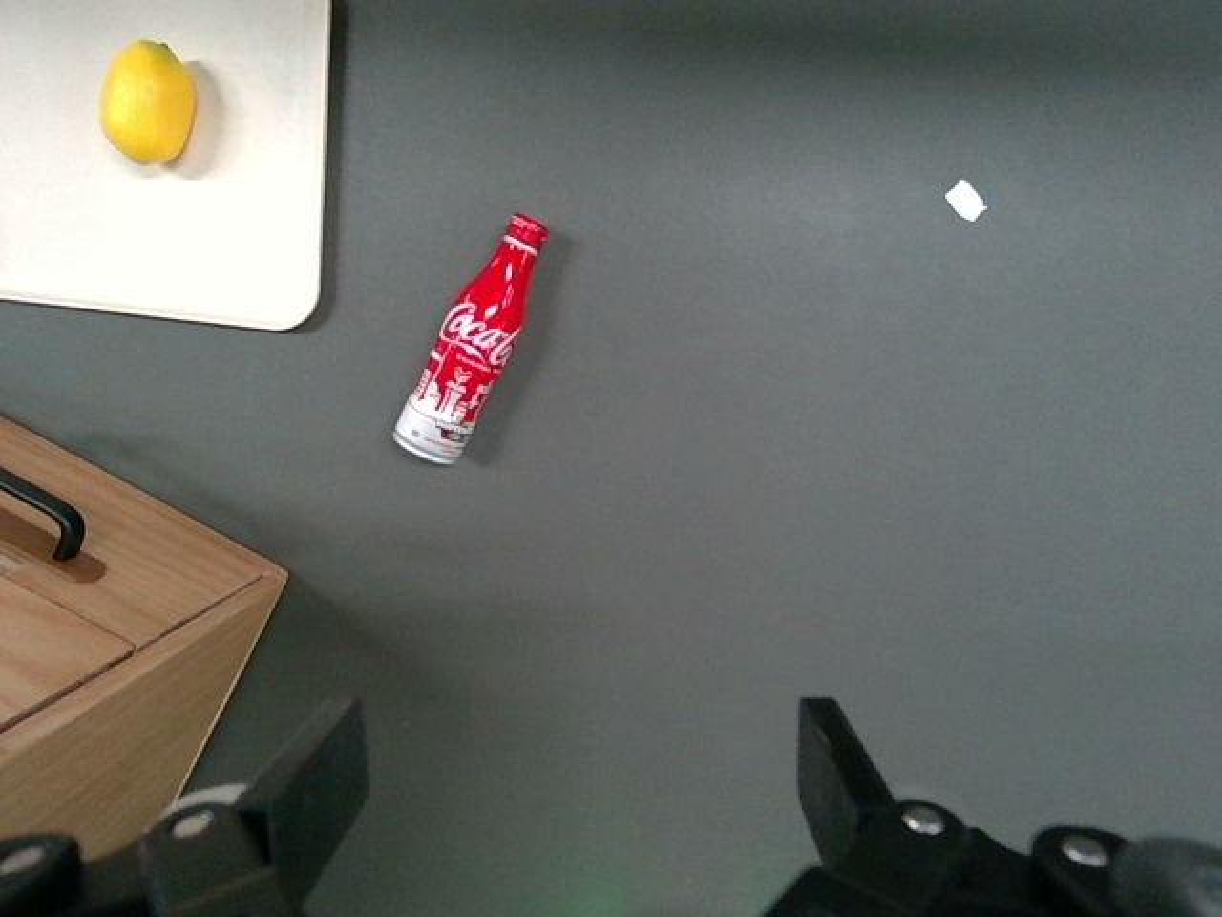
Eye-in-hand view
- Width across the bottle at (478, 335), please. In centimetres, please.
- Approximately 5.1 centimetres.
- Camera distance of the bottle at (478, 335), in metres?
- Depth: 0.515 metres.
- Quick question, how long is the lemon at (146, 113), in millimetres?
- 82 millimetres end to end.
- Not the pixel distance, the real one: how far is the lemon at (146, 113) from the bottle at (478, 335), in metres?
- Estimated: 0.272 metres.
